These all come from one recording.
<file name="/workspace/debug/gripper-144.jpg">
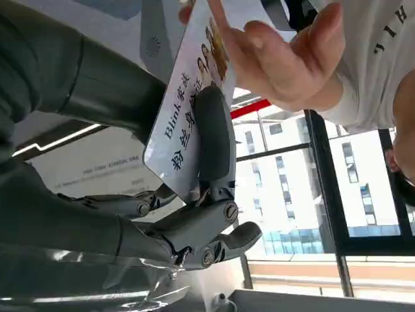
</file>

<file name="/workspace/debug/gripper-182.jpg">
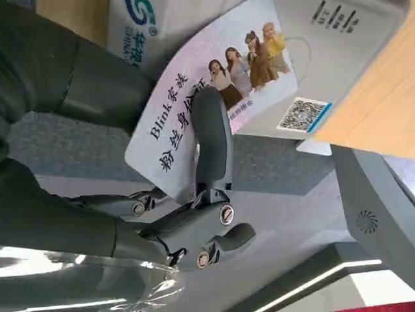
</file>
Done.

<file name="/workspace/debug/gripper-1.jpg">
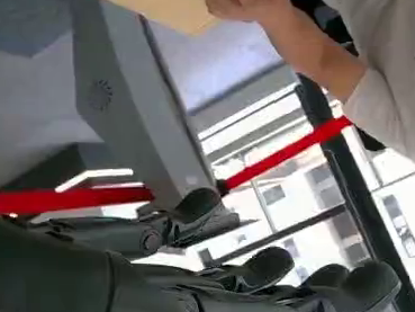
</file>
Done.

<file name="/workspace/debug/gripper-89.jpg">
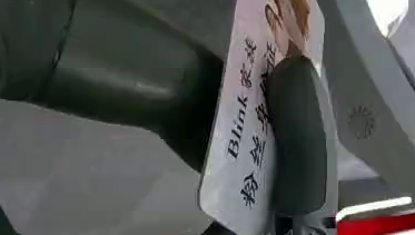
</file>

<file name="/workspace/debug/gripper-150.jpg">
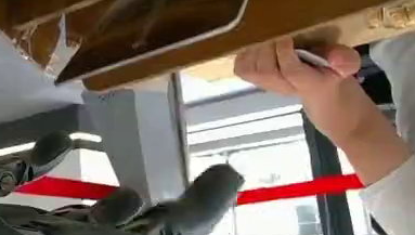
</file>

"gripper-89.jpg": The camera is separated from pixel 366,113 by 1.32 m.
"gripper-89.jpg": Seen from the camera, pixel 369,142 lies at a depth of 1.31 m.
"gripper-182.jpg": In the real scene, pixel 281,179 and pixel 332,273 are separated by 1.94 m, point to point.
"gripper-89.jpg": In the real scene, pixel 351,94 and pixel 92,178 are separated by 1.27 m, point to point.
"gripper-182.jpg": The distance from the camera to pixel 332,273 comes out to 2.95 m.
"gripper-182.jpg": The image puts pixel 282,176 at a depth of 1.60 m.
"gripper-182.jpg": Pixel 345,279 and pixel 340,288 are 0.13 m apart.
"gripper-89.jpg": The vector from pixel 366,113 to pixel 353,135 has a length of 0.08 m.
